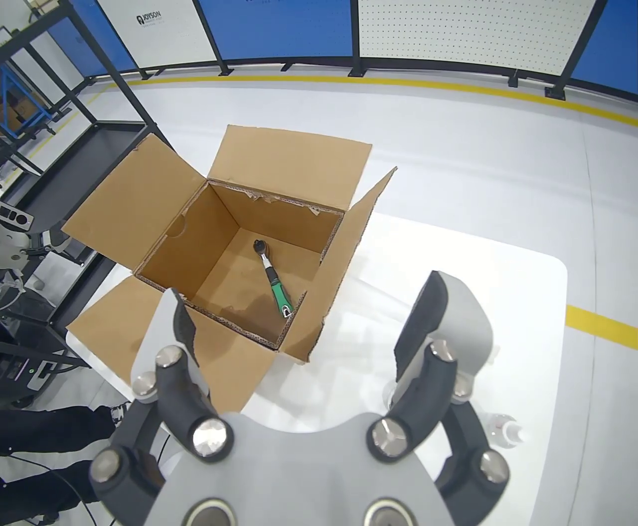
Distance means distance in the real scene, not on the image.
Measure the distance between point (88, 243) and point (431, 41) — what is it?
2.293 metres

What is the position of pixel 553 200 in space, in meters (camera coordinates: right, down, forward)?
(1.262, -0.329, 1.160)

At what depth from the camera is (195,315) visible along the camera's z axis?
33.7 cm

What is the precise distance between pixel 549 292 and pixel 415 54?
206.5cm

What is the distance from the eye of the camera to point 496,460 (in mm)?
61

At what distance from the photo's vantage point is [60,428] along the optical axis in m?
0.785

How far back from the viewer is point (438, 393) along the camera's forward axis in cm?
6.6

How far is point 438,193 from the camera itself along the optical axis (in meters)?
1.286

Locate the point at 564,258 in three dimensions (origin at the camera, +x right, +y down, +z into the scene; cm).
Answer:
(115.7, -2.5, 101.7)

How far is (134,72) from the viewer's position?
2409mm

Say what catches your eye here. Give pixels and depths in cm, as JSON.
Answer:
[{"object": "box", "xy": [293, 164], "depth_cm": 41.8}]

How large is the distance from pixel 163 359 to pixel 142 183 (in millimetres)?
461

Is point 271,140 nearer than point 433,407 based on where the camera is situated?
No

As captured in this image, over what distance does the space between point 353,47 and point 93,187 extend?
6.633 ft

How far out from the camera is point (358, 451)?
0.055m

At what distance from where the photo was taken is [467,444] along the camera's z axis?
6.8 centimetres

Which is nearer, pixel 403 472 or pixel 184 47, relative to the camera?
pixel 403 472

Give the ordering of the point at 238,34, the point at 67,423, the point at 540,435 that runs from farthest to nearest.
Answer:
the point at 238,34 → the point at 67,423 → the point at 540,435
